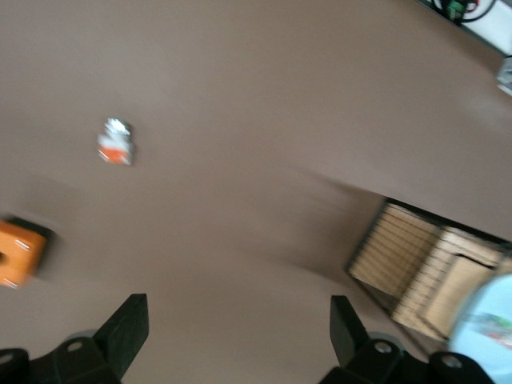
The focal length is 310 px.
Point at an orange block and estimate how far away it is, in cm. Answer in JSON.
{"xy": [18, 253], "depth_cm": 45.5}
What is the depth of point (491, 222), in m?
0.602
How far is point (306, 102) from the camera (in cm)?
51.9
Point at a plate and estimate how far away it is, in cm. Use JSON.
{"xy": [490, 298], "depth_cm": 43.6}
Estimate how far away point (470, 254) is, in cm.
41.9
